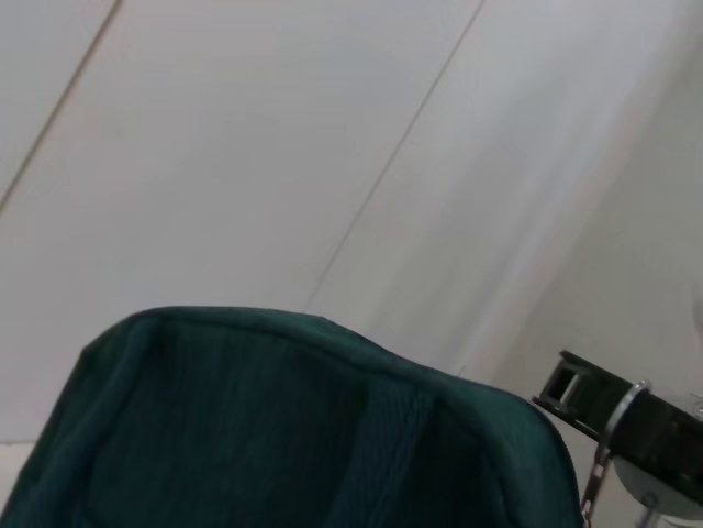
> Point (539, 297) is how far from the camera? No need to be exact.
1.7 metres
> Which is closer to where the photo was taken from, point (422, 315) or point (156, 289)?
point (156, 289)
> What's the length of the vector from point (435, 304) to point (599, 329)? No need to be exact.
0.8 metres
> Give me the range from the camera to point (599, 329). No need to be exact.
1.7 metres
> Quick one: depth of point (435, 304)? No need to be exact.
1.1 metres
